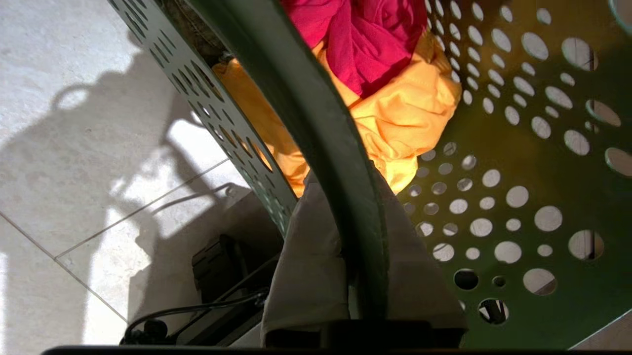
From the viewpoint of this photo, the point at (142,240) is 55 cm away.
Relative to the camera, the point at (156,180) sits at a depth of 54 cm.
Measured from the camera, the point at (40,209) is 49 cm away.
